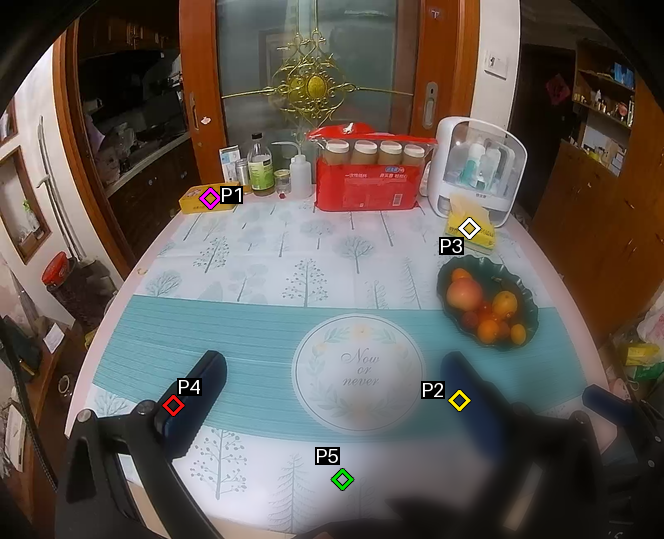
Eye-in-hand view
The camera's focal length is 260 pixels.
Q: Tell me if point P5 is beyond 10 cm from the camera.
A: Yes
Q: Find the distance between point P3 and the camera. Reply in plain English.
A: The estimated depth of point P3 from the camera is 55.6 cm.
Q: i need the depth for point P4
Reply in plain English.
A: Point P4 has a depth from the camera of 5.9 cm.
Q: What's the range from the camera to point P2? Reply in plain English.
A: Point P2 sits 8.8 cm from the camera.
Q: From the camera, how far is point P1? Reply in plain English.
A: Along the camera's viewing axis, point P1 is 67.0 cm out.
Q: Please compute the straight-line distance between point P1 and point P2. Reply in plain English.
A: Point P1 and point P2 sit about 76.0 cm from each other.
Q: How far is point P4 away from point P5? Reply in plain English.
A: distance from point P4 to point P5 is roughly 29.1 cm
